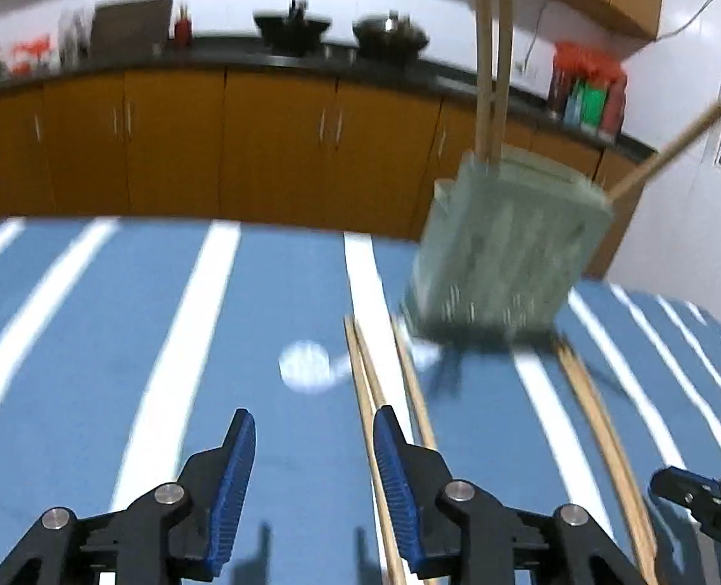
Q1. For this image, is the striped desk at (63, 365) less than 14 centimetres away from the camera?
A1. no

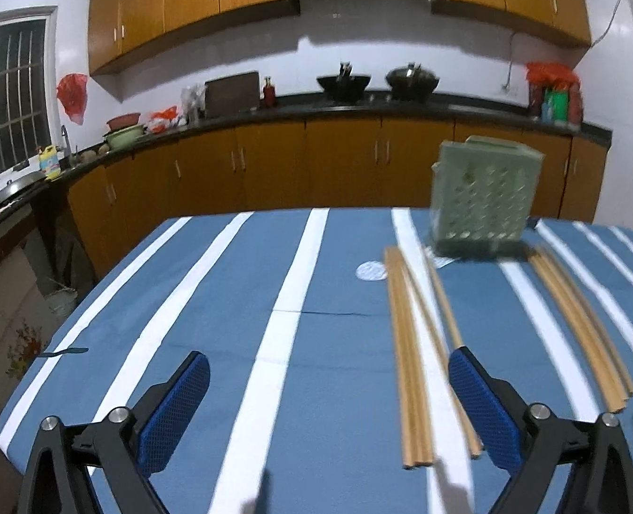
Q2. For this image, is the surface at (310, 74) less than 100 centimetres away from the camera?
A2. no

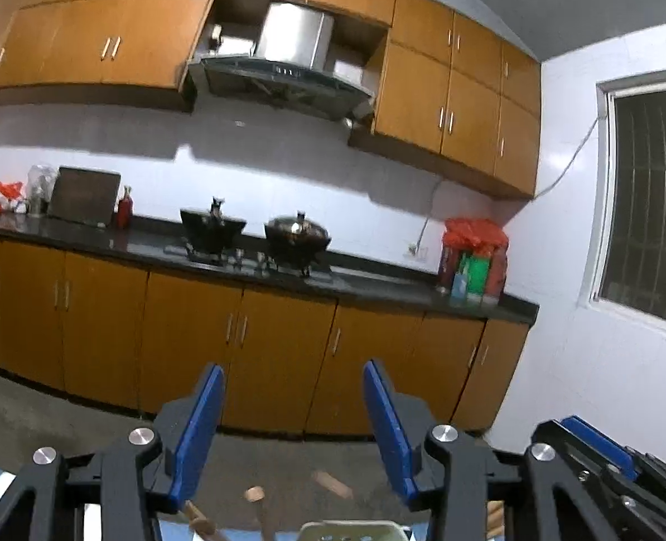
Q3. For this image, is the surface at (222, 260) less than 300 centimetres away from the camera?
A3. yes

